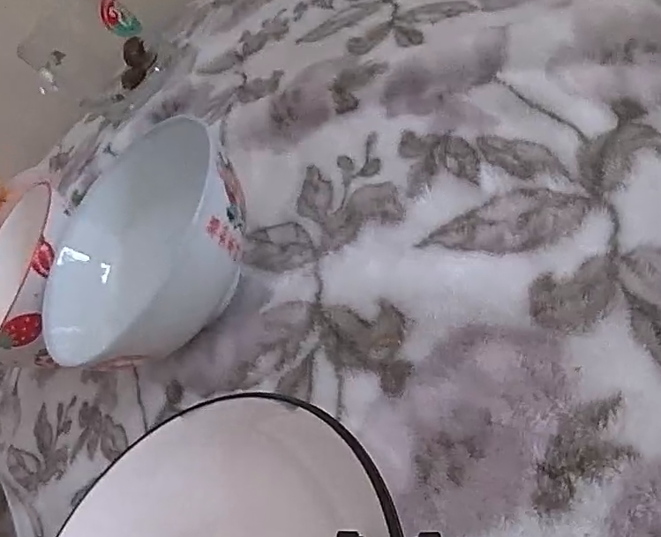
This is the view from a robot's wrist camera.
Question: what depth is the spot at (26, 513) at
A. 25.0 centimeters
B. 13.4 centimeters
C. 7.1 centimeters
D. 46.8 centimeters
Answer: A.

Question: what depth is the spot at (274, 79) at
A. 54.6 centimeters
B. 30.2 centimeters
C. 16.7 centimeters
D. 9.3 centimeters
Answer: B.

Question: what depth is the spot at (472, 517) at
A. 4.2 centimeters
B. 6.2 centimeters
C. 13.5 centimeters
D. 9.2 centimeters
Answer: C.

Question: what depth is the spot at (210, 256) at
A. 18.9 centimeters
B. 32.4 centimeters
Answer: A.

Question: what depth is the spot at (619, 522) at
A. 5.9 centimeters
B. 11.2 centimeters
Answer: B.

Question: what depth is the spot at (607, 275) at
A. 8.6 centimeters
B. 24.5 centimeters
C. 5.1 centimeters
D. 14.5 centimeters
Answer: D.

